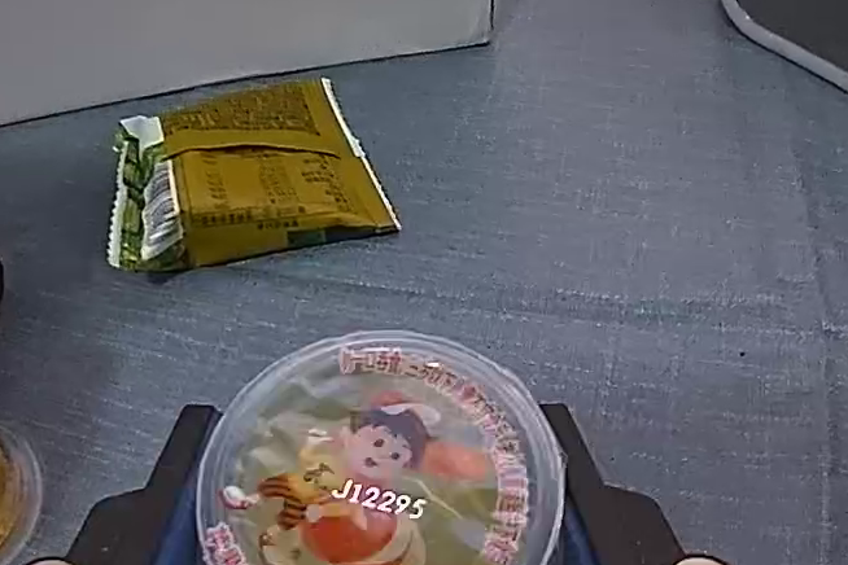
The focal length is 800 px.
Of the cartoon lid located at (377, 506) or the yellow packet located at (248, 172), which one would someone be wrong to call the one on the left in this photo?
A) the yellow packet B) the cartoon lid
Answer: B)
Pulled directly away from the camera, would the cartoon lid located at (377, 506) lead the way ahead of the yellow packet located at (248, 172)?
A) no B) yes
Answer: A)
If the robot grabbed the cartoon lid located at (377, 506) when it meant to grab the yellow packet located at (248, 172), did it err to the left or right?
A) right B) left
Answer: A)
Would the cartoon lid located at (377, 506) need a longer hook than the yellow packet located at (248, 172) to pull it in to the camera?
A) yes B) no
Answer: B)
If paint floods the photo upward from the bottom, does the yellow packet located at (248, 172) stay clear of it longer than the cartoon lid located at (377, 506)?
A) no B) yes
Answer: B)
